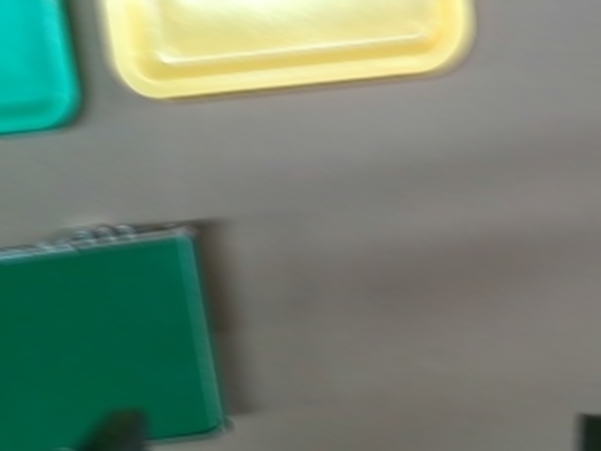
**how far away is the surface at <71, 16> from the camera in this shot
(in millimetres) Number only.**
577

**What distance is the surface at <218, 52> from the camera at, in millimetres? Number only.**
568

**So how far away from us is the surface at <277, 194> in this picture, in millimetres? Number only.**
589

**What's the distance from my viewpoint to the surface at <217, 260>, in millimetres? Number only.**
609

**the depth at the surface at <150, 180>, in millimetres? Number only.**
601

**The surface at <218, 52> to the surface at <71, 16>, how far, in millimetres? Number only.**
114

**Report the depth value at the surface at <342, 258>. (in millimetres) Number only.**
594

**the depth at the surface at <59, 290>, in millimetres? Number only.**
559

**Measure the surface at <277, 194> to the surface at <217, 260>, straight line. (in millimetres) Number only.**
74

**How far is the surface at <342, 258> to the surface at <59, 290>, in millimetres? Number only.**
207

